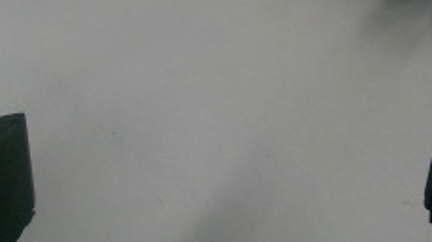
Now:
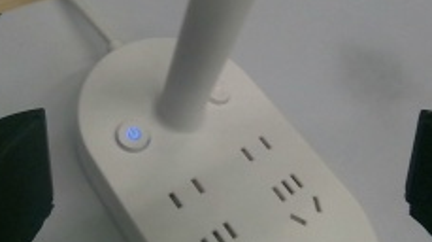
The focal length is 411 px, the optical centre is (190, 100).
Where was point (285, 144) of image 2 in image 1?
out of view
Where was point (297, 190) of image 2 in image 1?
out of view
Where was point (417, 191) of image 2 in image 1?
on the gripper
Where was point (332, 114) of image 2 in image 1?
out of view
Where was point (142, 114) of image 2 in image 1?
out of view
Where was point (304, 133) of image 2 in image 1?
out of view
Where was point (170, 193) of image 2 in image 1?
out of view
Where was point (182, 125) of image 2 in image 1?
out of view
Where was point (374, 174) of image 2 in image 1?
out of view
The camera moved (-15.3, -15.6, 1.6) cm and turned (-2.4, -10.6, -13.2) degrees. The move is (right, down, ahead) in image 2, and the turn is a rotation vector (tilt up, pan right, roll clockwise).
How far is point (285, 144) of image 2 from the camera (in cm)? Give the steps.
Same point in image 1: out of view, so can't triangulate
Depth ≈ 20.9 cm
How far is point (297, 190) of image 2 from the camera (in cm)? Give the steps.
Same point in image 1: out of view, so can't triangulate
Depth ≈ 19.6 cm
